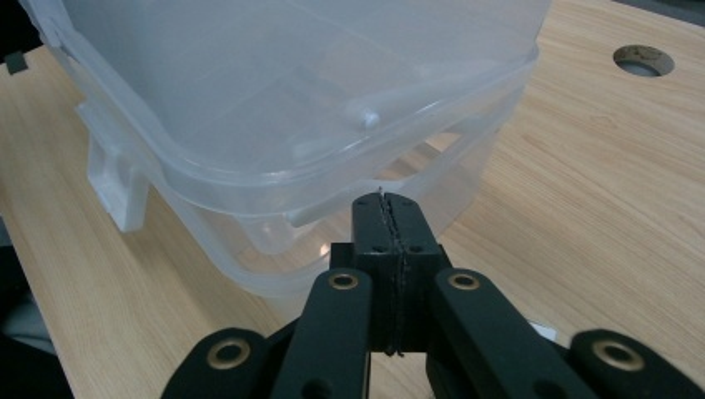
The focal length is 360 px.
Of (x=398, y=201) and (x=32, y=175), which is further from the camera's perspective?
(x=32, y=175)

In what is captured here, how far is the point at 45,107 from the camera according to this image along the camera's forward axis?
0.387 meters

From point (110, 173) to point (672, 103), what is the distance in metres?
0.437

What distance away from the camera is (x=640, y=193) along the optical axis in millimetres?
260

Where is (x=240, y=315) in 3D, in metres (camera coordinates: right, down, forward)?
(-0.072, 0.075, 0.234)

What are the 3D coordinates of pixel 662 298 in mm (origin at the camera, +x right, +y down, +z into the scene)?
(189, 60, 218)

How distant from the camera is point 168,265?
0.259 meters

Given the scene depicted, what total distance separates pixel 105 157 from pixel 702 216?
39.7cm

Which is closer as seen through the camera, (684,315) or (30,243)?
(684,315)

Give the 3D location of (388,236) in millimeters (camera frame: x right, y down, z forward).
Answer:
(9, 9, 90)

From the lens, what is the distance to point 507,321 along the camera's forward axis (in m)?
0.062

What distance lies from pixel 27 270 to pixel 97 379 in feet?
0.384

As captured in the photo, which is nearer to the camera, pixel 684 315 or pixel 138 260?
pixel 684 315

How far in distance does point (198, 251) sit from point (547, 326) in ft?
0.779

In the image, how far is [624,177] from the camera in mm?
269

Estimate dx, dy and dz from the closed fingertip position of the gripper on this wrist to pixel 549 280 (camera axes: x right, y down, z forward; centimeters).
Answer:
(11.8, 4.5, 11.8)

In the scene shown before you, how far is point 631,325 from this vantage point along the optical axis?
21.1 centimetres

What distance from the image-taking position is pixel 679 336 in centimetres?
20.6

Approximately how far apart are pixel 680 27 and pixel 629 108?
14.4cm

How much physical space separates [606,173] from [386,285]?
0.268 m

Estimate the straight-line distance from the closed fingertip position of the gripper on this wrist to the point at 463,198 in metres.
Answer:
0.160

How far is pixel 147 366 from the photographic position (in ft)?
0.720

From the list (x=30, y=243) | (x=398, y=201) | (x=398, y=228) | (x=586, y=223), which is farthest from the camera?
(x=30, y=243)

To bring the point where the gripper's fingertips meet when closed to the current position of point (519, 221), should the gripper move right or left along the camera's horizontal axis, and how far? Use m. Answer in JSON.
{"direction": "right", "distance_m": 0.110}

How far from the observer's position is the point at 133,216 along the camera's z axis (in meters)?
0.211

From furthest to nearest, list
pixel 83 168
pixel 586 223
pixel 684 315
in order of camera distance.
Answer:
pixel 83 168 > pixel 586 223 > pixel 684 315

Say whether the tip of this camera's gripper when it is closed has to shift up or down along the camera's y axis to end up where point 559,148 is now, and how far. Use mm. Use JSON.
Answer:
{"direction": "up", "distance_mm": 47}
